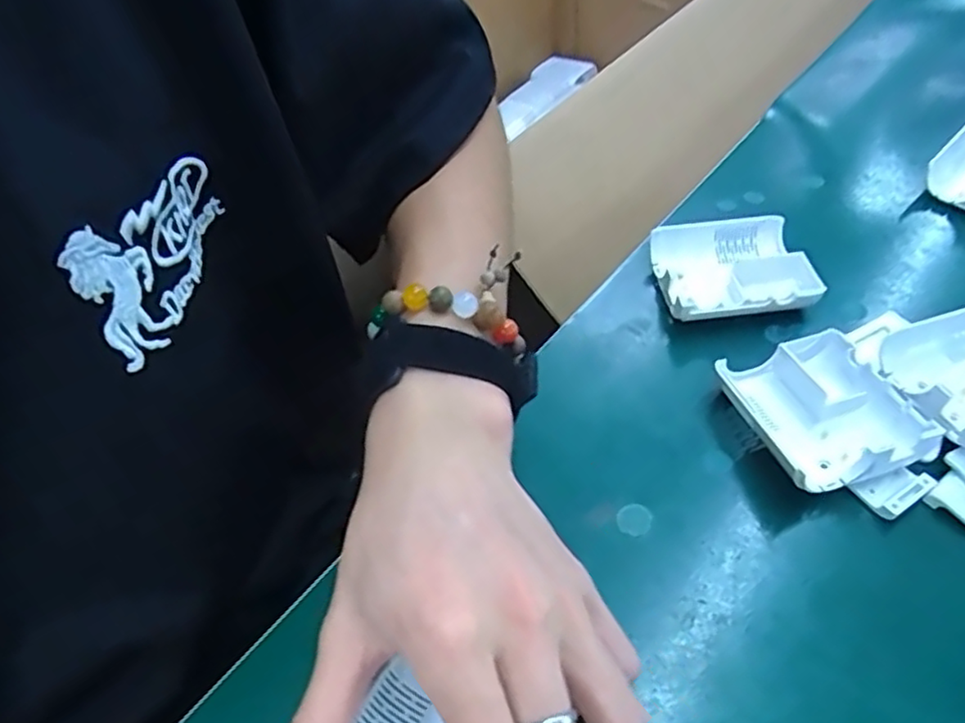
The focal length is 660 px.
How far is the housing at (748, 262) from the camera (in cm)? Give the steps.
Edges: (656, 278), (810, 261)
Actual size ≈ 8.8 cm
Size in pixels = √((810 − 656)² + (278 − 261)²) = 155 px
Distance = focal length × actual size / size in pixels = 660 × 8.8 / 155 = 37.5 cm
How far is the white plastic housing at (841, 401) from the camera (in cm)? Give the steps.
Edges: (715, 364), (942, 437)
Actual size ≈ 11.3 cm
Size in pixels = √((942 − 715)² + (437 − 364)²) = 238 px
Distance = focal length × actual size / size in pixels = 660 × 11.3 / 238 = 31.3 cm
